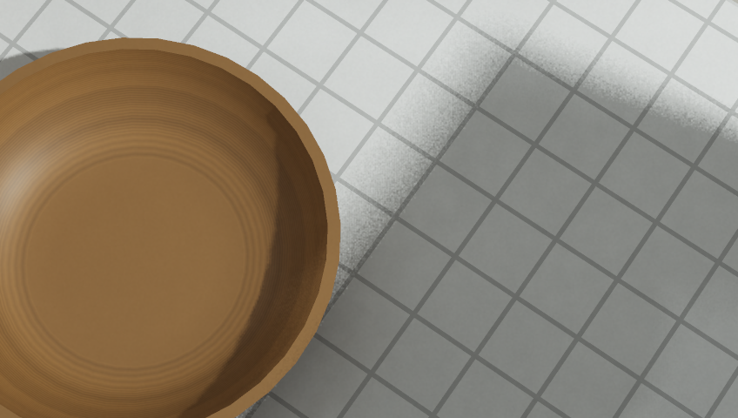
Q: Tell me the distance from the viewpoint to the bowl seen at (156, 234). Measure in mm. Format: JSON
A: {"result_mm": 399}
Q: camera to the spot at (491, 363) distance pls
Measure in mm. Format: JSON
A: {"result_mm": 393}
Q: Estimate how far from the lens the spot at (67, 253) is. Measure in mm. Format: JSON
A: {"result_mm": 398}
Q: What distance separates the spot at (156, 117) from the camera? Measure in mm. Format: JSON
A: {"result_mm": 405}
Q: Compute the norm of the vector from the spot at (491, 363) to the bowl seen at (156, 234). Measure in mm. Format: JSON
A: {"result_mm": 87}
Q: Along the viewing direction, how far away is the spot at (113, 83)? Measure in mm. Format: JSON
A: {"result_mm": 401}
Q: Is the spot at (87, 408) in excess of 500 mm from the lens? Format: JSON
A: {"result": false}
